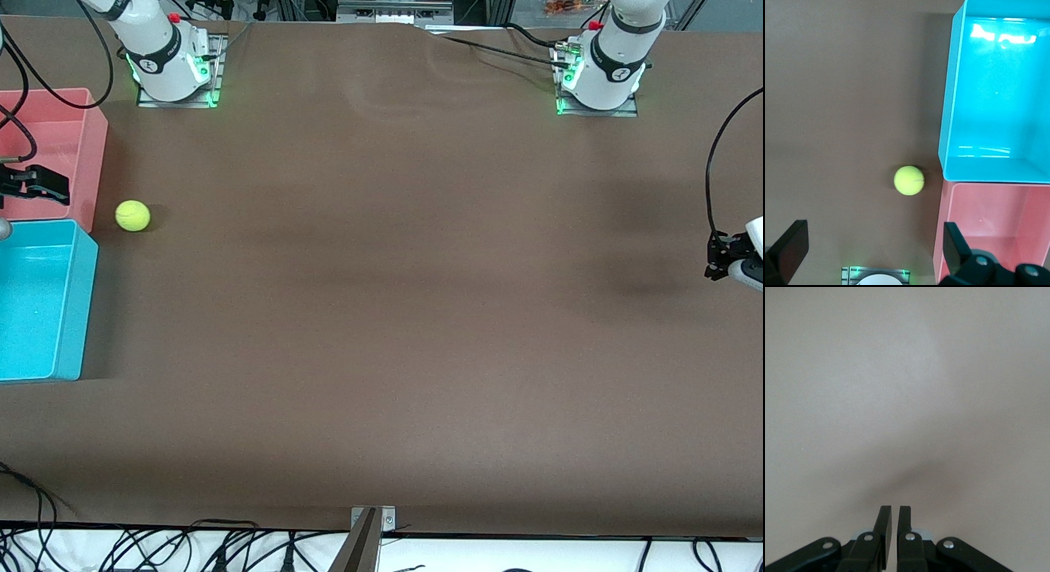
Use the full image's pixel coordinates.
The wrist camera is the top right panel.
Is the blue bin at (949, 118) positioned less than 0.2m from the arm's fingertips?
no

